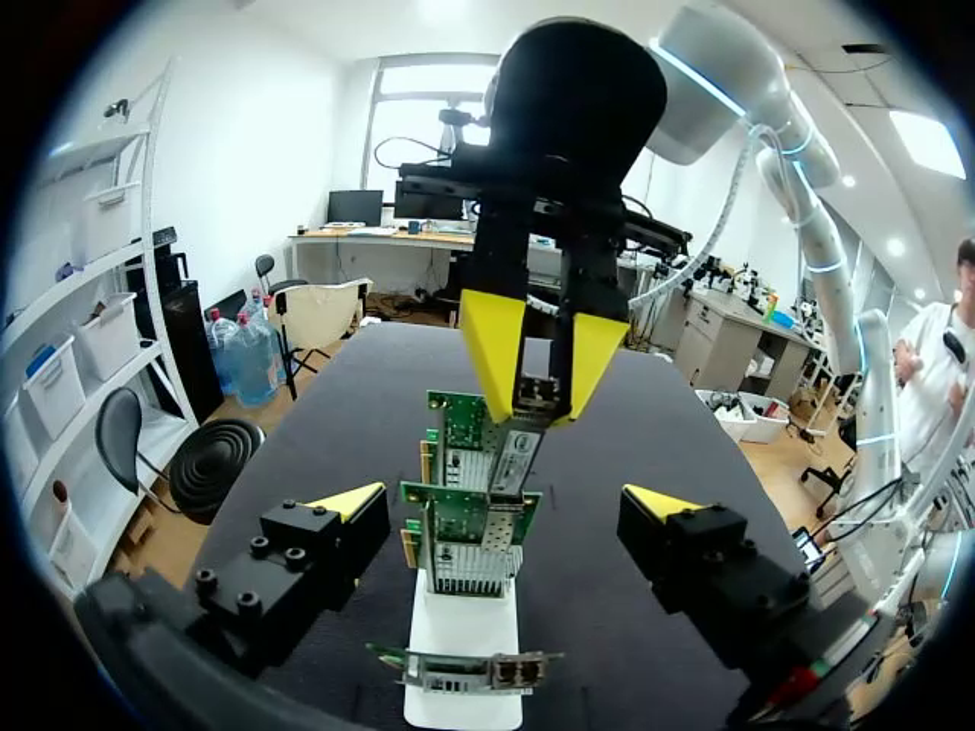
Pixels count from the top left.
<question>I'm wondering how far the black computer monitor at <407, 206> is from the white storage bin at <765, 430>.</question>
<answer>3329 mm</answer>
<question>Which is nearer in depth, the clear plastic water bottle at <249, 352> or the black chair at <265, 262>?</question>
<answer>The clear plastic water bottle</answer>
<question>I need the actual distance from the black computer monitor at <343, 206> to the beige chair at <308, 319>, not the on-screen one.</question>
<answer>2084 mm</answer>
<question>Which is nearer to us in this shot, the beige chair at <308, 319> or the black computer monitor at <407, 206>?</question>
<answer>The beige chair</answer>
